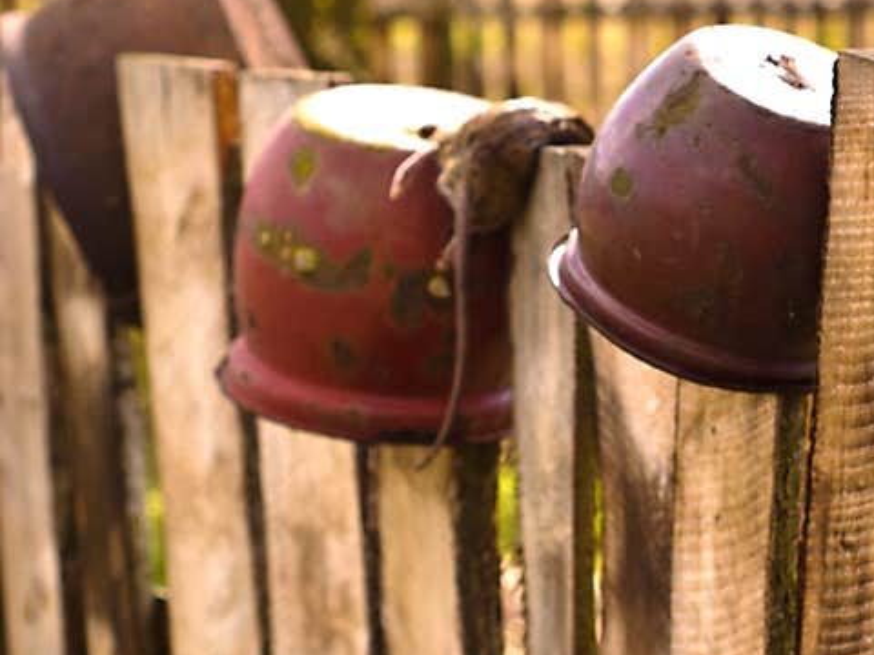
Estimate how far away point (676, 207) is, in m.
3.742
